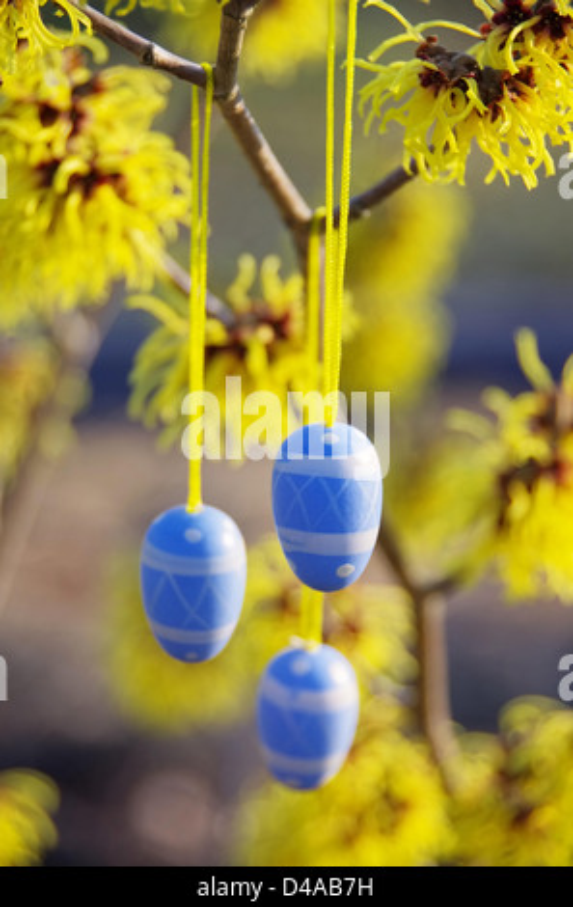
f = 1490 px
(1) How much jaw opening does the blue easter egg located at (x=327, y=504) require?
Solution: about 2.1 cm
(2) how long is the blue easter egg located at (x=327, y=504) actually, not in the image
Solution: about 3.2 cm
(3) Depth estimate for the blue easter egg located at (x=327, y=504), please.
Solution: about 28.9 cm
